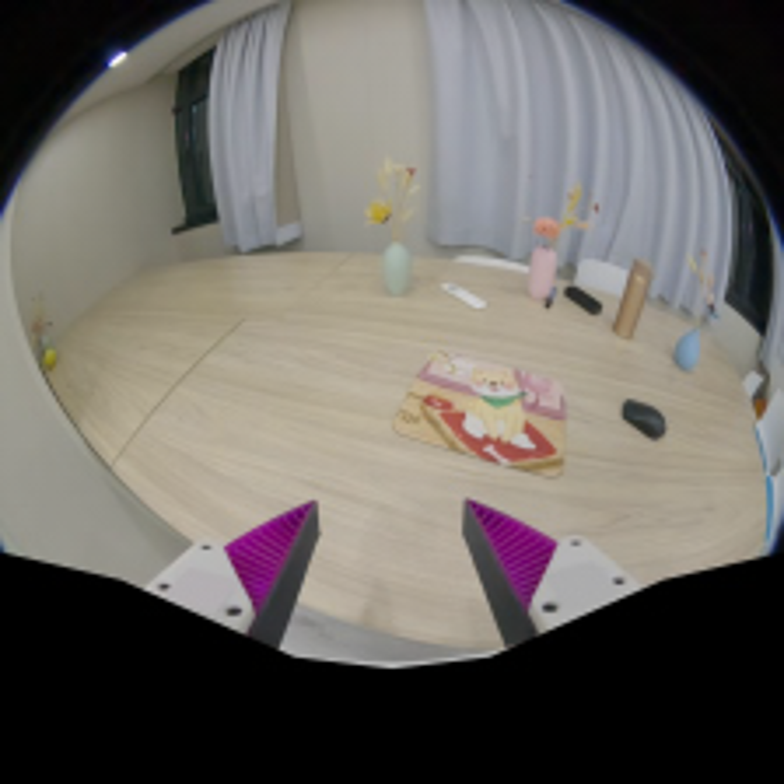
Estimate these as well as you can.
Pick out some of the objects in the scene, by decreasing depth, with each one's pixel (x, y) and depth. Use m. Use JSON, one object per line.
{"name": "white chair", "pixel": [593, 274], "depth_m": 1.079}
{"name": "black remote control", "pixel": [575, 295], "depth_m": 0.729}
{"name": "white remote control", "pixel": [470, 299], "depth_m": 0.712}
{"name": "green vase", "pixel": [397, 264], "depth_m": 0.667}
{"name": "pink vase", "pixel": [544, 264], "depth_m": 0.658}
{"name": "artificial flower", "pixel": [379, 211], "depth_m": 0.592}
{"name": "artificial flower", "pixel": [547, 229], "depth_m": 0.572}
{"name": "brown cylinder", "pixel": [638, 281], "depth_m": 0.508}
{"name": "cartoon dog mouse pad", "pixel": [498, 414], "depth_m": 0.449}
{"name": "black computer mouse", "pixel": [645, 418], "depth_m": 0.394}

